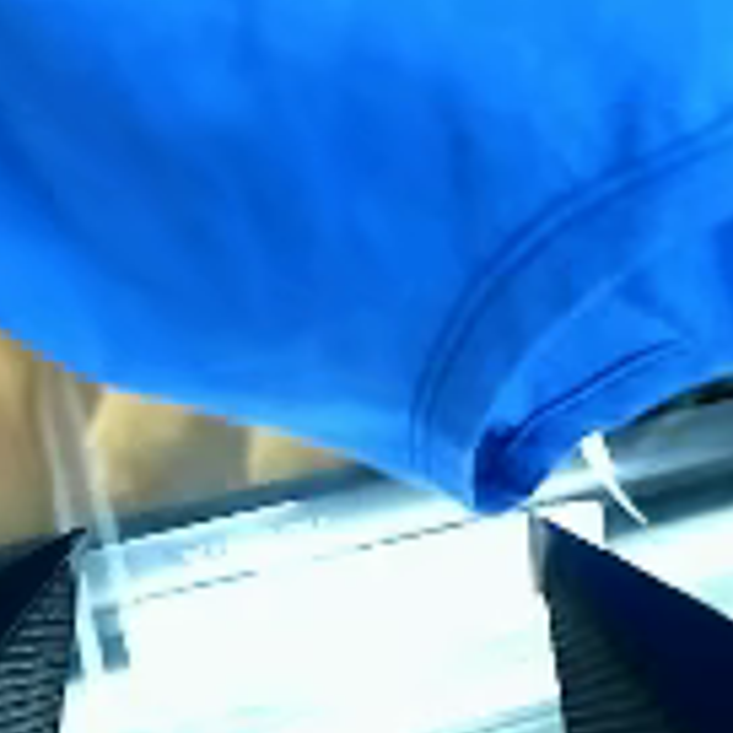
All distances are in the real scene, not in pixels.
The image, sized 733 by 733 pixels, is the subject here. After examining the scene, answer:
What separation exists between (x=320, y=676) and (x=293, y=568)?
0.083 ft

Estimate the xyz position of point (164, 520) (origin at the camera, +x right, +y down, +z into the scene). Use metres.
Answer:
(-0.036, 0.027, 0.227)

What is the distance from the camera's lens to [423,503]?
0.24 m

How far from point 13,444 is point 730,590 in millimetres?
154

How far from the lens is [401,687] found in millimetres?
256

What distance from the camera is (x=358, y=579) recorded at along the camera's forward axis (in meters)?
0.24

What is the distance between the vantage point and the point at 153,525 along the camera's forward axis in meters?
0.23

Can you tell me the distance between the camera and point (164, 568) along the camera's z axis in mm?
231

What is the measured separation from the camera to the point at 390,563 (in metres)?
0.25

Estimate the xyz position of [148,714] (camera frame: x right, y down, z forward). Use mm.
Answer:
(-41, 66, 242)

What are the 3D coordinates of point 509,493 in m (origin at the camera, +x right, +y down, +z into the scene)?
(0.027, 0.024, 0.244)

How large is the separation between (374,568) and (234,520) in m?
0.03

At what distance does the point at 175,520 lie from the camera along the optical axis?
0.23 meters

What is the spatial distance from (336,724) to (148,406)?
8.1cm

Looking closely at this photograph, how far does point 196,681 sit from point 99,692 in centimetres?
1.8

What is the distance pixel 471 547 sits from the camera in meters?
0.25

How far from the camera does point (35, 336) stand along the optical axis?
8.16 inches
